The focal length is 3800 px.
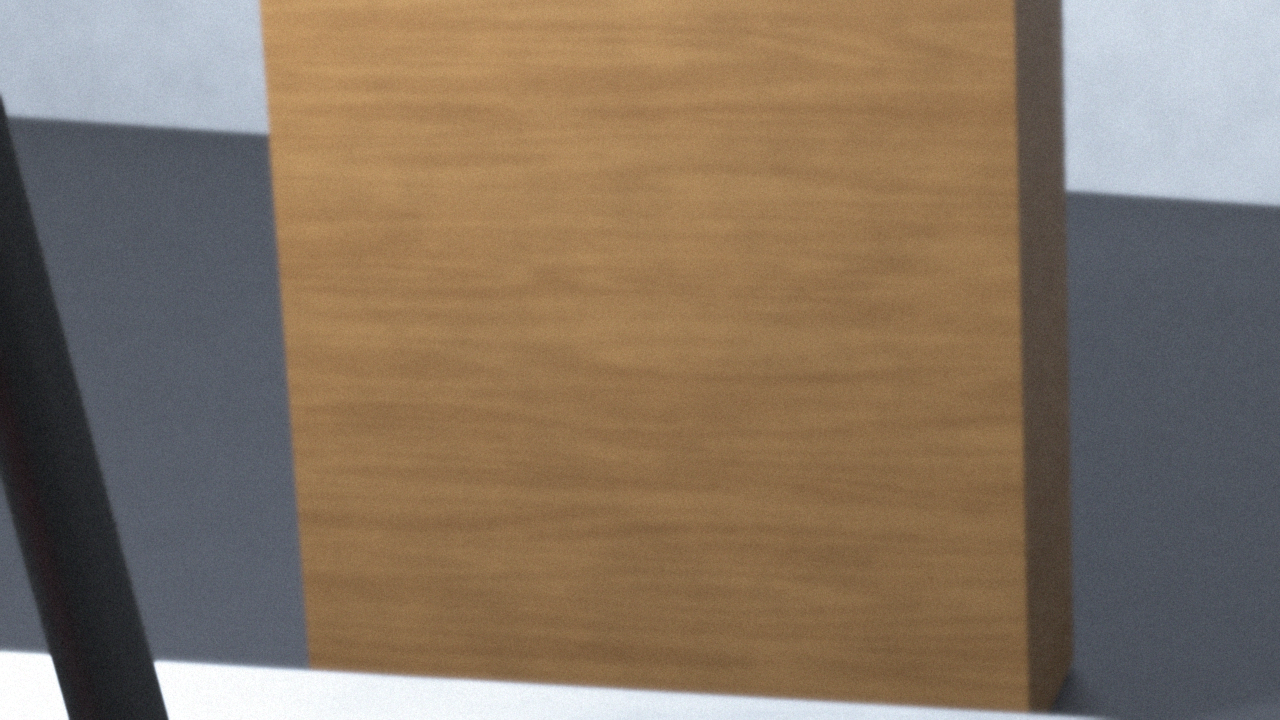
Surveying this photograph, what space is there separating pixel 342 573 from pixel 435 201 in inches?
11.26

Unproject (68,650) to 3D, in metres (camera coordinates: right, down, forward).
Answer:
(-0.069, 0.035, 0.459)

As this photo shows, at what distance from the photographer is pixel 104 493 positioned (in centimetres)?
45.5

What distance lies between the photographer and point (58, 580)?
0.455m

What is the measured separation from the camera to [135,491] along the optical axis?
127.76 inches

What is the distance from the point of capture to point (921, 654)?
258.1 centimetres

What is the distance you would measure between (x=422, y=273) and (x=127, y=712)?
2.146 metres

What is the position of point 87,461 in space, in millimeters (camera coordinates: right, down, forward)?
(-66, 12, 452)

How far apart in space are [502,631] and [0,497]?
2.426 ft

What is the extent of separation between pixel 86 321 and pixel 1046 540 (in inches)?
56.94

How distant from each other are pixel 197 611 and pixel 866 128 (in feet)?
2.473

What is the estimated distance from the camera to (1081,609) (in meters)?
2.854

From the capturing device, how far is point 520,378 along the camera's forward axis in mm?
2606

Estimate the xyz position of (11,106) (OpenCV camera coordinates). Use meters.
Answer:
(-0.786, -0.317, 4.754)

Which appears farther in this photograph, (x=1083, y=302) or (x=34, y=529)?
(x=1083, y=302)

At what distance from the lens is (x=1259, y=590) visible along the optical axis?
2876 mm

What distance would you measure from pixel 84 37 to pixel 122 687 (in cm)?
427.9

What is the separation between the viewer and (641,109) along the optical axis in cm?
252.7

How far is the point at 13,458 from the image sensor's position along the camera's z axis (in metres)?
0.449

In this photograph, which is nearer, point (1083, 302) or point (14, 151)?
point (14, 151)
